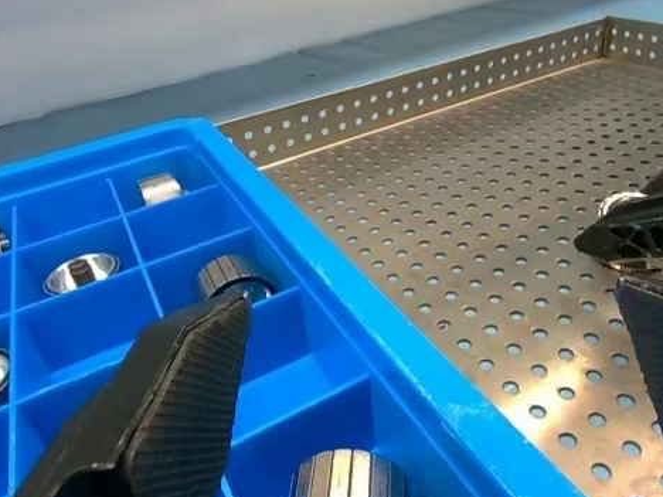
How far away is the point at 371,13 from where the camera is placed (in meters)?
0.678

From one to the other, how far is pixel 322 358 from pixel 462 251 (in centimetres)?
11.5

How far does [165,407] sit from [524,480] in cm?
8.7

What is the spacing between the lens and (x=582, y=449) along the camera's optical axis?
7.52 inches

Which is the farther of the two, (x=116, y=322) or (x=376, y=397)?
(x=116, y=322)

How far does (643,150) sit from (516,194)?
0.115m

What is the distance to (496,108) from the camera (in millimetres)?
454

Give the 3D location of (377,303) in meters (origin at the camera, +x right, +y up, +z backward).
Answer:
(0.015, -0.018, -0.178)

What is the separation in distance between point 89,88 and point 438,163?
1.236ft

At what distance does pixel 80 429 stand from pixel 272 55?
625 millimetres

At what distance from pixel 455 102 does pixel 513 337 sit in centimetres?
28.3

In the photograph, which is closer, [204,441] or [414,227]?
[204,441]

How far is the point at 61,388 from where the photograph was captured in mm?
192

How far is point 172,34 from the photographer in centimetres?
57.7

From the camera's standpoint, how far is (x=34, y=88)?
1.787ft

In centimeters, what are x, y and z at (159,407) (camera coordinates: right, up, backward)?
(-2.1, -1.9, -7.0)

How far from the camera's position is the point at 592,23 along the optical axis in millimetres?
503

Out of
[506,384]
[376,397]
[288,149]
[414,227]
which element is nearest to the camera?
[376,397]

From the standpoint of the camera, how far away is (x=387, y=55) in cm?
61.2

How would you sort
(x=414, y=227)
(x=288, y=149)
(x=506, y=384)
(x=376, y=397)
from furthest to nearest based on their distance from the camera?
(x=288, y=149) > (x=414, y=227) > (x=506, y=384) > (x=376, y=397)

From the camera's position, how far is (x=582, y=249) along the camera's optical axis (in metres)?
0.276

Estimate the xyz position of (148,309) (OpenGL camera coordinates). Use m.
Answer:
(-0.080, -0.027, -0.253)
